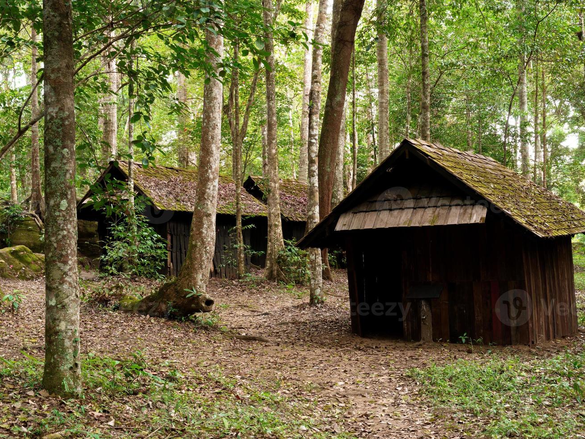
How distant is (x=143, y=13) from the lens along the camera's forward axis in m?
5.55

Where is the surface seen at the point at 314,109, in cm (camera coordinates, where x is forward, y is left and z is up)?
(1379, -61, 304)

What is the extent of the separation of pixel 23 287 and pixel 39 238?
5144 mm

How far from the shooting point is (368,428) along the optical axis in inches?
220

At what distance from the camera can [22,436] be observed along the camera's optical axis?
4.11 m

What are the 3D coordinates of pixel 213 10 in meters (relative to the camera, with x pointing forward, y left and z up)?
(5.28, 0.83, 2.19)

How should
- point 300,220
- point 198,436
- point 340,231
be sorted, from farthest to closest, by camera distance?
point 300,220 → point 340,231 → point 198,436

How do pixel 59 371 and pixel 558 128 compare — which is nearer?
pixel 59 371

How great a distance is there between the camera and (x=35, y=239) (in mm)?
18651

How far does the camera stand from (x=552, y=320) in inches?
397

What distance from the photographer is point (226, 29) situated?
5.73 meters

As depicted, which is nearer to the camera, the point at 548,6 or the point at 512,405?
the point at 512,405

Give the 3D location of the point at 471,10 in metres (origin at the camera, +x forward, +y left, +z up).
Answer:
(17.33, -6.28, 7.30)

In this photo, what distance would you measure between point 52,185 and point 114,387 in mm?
2251

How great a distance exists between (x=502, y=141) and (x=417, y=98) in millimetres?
5513

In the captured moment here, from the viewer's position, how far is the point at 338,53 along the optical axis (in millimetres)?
13236

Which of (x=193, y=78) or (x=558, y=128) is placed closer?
(x=193, y=78)

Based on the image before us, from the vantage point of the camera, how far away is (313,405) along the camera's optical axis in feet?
20.4

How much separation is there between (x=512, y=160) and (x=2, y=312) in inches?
1008

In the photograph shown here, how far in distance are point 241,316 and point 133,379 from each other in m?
6.87

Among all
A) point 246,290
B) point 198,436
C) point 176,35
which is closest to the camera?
point 198,436

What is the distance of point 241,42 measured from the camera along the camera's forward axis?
6.83 m

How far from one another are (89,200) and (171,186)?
283cm
